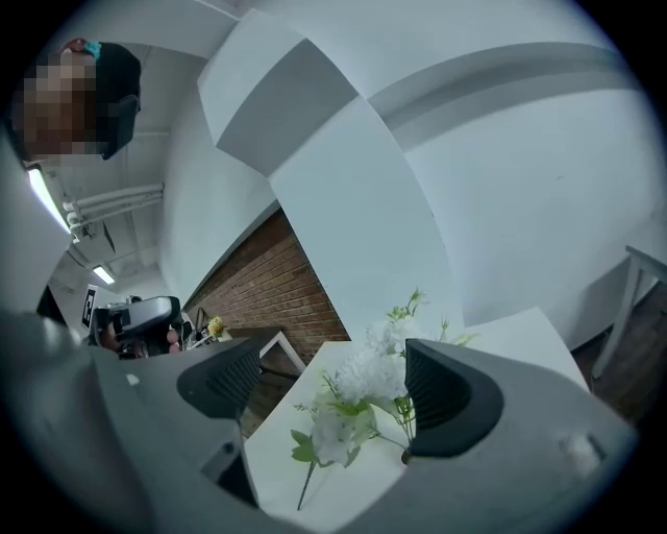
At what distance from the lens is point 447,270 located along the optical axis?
14.48 inches

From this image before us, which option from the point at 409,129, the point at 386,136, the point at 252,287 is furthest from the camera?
the point at 252,287

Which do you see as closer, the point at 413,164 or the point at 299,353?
the point at 413,164

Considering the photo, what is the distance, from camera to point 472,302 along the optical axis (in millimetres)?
491

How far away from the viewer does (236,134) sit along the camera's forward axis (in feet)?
1.12

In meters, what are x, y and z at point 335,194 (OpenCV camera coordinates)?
(0.015, -0.216, 0.434)

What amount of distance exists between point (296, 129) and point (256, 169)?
0.20 meters

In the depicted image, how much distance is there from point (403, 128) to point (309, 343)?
136.1 centimetres

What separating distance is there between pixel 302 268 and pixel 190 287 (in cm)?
202.6

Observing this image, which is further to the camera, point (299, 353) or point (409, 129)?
point (299, 353)

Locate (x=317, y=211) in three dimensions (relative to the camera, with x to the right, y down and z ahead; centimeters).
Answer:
(-4.0, -18.3, 48.3)

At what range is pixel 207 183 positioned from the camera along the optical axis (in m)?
0.79

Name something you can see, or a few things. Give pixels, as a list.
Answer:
- desk (516, 328)

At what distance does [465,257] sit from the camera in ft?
1.50

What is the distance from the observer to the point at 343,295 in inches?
22.18

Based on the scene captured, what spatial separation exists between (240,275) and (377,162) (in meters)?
1.29

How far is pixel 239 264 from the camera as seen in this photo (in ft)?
3.83

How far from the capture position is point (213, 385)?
0.04 meters
